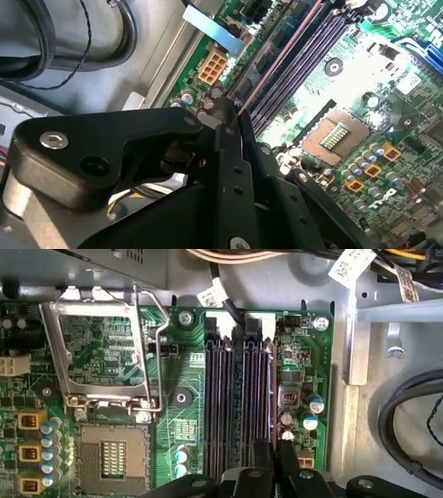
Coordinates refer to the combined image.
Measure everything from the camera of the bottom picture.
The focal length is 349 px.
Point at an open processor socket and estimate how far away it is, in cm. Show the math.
Location: (109, 458)
Edges: (79, 459), (149, 461)
Size in pixels = √((149 - 79)² + (461 - 459)²) = 70 px
Physical size ≈ 3.9 cm
Distance = focal length · physical size / size in pixels = 349 · 3.9 / 70 = 19.4 cm
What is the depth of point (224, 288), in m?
0.191
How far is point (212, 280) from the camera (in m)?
0.185
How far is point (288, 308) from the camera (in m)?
0.194
